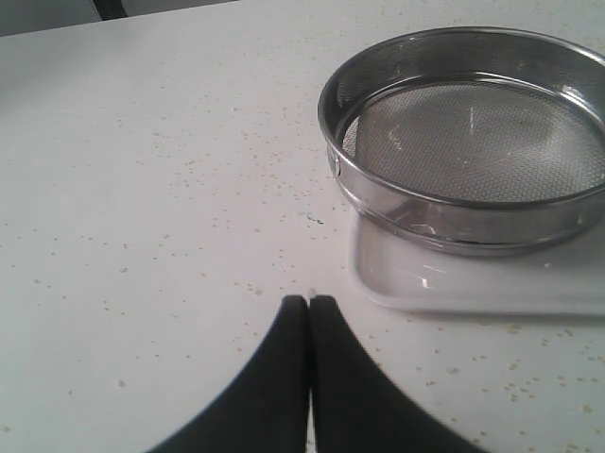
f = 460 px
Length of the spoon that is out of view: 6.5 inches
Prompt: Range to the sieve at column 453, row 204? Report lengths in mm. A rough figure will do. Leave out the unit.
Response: 246

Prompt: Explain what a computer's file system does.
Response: It organises how files are stored and found on a drive.

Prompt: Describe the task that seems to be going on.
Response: Robot handling kitchenware

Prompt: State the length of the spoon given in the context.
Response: 6.5 inches

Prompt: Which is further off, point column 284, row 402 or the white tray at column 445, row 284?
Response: white tray at column 445, row 284

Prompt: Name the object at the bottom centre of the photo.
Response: Dark gripper fingers

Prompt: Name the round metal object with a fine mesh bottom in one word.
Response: Sieve

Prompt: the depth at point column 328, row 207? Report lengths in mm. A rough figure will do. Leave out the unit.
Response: 335

